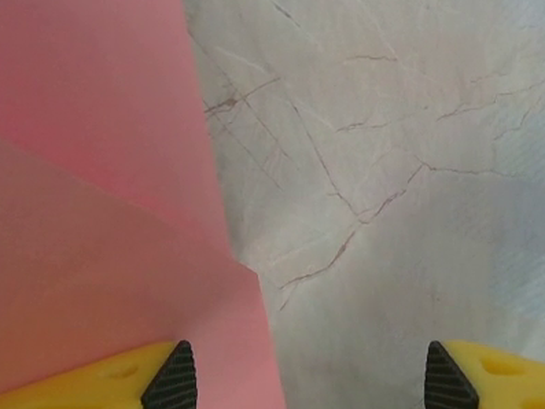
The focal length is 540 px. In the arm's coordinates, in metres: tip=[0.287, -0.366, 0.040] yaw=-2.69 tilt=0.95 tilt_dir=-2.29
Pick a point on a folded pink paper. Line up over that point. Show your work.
Folded pink paper: pixel (25, 109)
Going straight down, the gripper lands at: (218, 334)
Gap right in the picture: about -0.035 m
Gap up in the picture: about 0.046 m
Picture right, in the arm's axes = (cos(yaw), sin(yaw)) = (cos(-2.69), sin(-2.69)) = (-0.900, -0.436)
Picture up, in the arm's axes = (-sin(yaw), cos(yaw)) = (0.436, -0.900)
Move = gap right * picture right + gap up * picture up = -0.035 * (-0.900, -0.436) + 0.046 * (0.436, -0.900) = (0.052, -0.026) m
Goal = tip + move = (0.287, -0.366) + (0.052, -0.026) = (0.339, -0.392) m
Length of the move = sqrt(0.052^2 + (-0.026)^2) = 0.058 m
Lined up already (within 0.02 m)? 0.058 >= 0.02, so no
